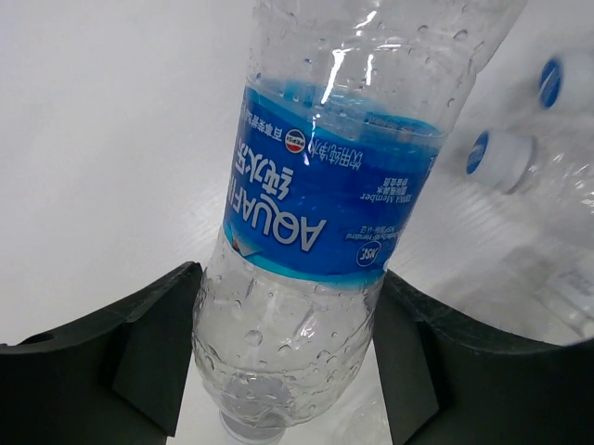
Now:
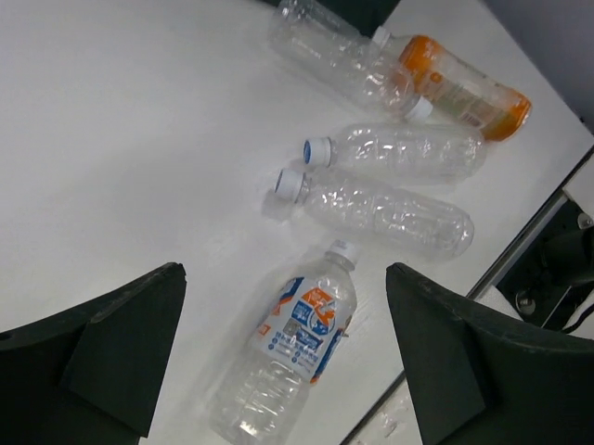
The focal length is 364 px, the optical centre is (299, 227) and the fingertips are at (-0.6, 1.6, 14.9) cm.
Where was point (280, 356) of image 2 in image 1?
out of view
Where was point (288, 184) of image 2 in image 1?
[498, 162]
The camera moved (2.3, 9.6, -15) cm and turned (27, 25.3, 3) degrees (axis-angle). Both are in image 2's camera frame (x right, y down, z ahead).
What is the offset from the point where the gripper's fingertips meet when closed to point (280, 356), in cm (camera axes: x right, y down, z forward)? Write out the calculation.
Same point in image 1: out of view, so can't triangulate
Depth ≈ 28.5 cm
Right of the camera = (x − centre x) × depth ÷ focal length = (280 − 299) × 28.5 ÷ 364 = -1.5 cm
Down from the camera = (y − centre y) × depth ÷ focal length = (356 − 227) × 28.5 ÷ 364 = 10.1 cm
Offset = (right, down, depth) − fingertips = (-1.5, 10.1, 28.5) − (-0.6, 1.6, 14.9) = (-0.9, 8.5, 13.6) cm
Between the fingers? no
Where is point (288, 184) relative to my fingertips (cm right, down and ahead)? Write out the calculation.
Same point in image 1: (498, 162)
Lens distortion: small
Corrected for the turn = (498, 162) rotated by (-27, -25.3, -3) degrees = (322, 332)
Shift in y = 332 − 184 = 148 px
Pixels from centre = 332 − 227 = 105 px
Depth = (focal length × move down − pixels from centre × move ahead) ÷ shift = (364 × 9.6 − 105 × (-15)) ÷ 148 = (3494.4 − (-1575)) ÷ 148 = 5069.4 ÷ 148 = 34.3 cm
Right of the camera = (x − centre x) × depth ÷ focal length = (288 − 299) × 34.3 ÷ 364 = -1.0 cm
Down from the camera = (y − centre y) × depth ÷ focal length = (184 − 227) × 34.3 ÷ 364 = -4.1 cm
Offset = (right, down, depth) − fingertips = (-1.0, -4.1, 34.3) − (-0.6, 1.6, 14.9) = (-0.4, -5.7, 19.4) cm
Between the fingers? no
